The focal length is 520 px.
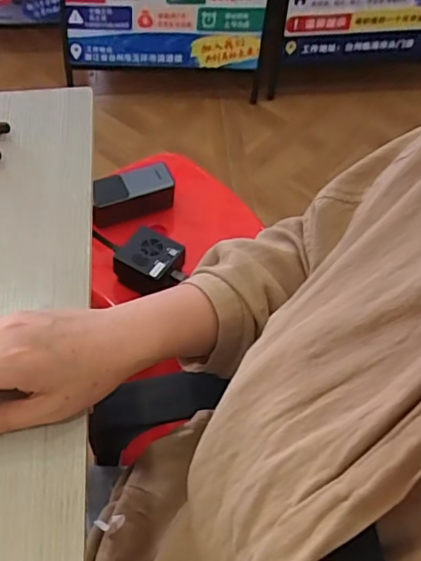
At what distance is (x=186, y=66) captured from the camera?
65.05 inches

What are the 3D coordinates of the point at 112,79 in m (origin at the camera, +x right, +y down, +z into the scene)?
(-0.298, -0.570, 1.604)

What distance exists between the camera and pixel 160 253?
692mm

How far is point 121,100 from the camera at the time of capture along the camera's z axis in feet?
5.27

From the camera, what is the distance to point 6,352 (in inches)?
11.07

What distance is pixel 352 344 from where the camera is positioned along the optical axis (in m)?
0.25

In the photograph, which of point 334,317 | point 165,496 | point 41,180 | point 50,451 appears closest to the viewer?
point 334,317

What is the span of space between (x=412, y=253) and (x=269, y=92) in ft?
5.35

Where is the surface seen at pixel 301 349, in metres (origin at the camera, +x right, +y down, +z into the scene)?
(0.043, 0.036, 0.266)

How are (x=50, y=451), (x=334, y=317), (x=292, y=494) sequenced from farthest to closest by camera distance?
(x=50, y=451), (x=334, y=317), (x=292, y=494)

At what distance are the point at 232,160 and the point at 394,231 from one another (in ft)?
4.48

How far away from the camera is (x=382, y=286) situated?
25.5 centimetres

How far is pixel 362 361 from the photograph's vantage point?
9.64 inches

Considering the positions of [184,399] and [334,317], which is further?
[184,399]

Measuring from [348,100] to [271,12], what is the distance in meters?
0.37

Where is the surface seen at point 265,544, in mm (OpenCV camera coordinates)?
(25, 121, 229)

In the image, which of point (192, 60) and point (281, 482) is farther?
point (192, 60)

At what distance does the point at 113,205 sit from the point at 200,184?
141mm

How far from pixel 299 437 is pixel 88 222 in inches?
13.55

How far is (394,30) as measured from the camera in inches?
70.64

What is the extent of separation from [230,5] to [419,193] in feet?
4.94

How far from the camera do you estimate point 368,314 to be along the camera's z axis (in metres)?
0.25
